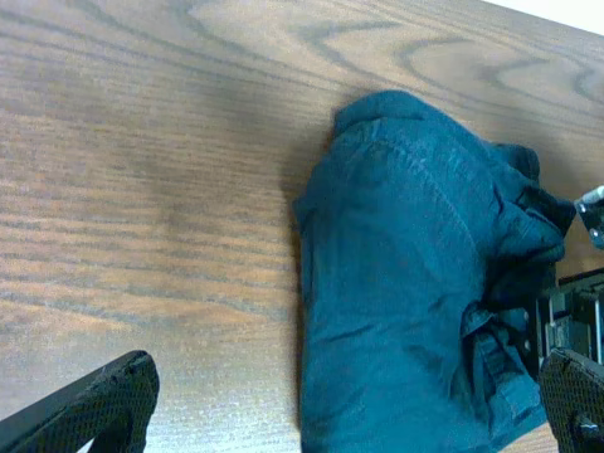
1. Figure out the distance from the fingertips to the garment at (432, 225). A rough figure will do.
22 centimeters
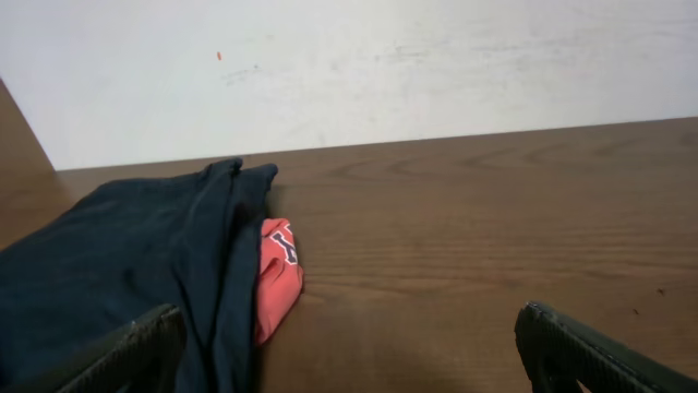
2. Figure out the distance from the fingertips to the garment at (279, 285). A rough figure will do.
22 centimeters
